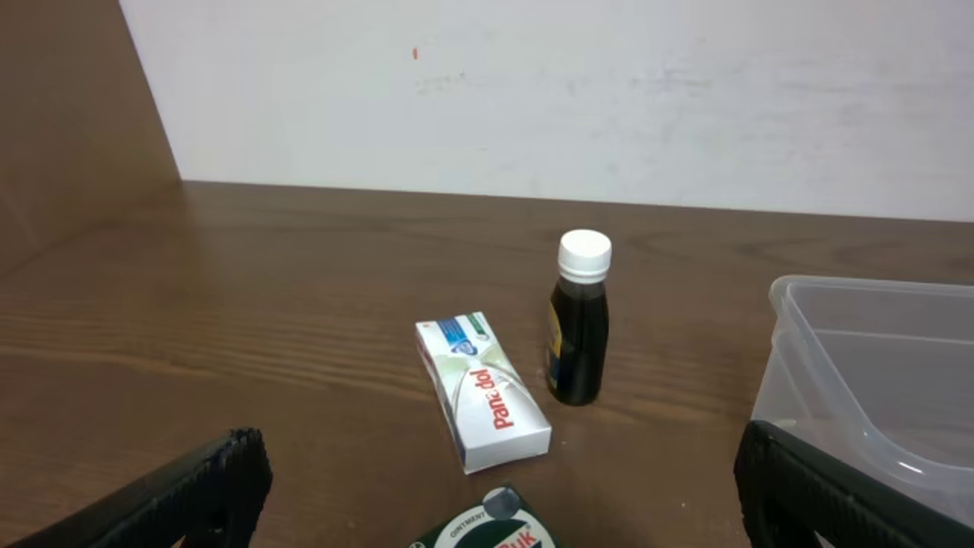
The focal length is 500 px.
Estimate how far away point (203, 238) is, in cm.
52.8
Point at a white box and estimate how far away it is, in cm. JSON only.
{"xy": [495, 417], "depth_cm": 27.7}
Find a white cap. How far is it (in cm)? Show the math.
Position in the image: (586, 245)
Edge pixels: (585, 230), (585, 283)
Size in pixels = 283 - 230 = 53 px
Real size ≈ 3.1 cm
Distance from the camera = focal length * real size / size in pixels = 500 * 3.1 / 53 = 29.2 cm
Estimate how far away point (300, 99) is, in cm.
56.8
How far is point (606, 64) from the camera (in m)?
0.503
